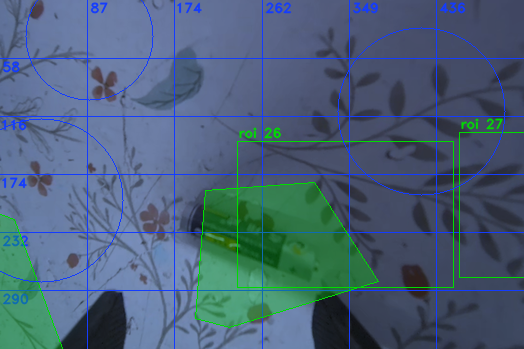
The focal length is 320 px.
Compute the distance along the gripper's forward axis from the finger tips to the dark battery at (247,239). 0.009 m in the pointing direction.
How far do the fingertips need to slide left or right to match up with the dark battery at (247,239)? I'd say 0.010 m right.
